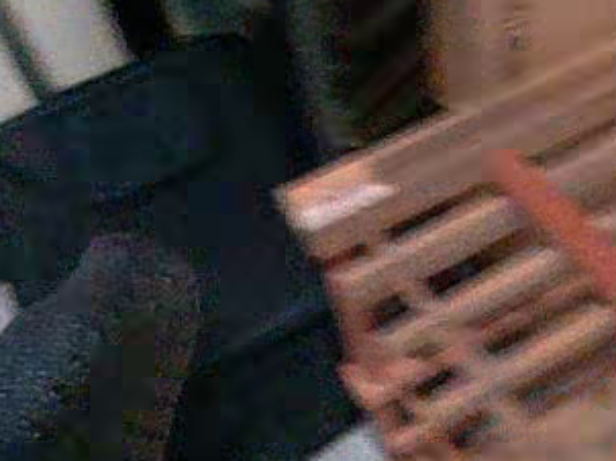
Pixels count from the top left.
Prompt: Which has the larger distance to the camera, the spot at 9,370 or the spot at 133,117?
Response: I'd go with the spot at 133,117.

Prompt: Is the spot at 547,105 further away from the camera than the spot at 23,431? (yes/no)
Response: yes

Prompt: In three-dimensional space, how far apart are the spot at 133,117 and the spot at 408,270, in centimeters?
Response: My estimate is 55.2 cm.

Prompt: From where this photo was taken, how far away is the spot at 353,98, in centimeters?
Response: 47.0 cm from the camera.

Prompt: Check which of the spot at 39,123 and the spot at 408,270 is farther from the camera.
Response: The spot at 39,123, I'd say.

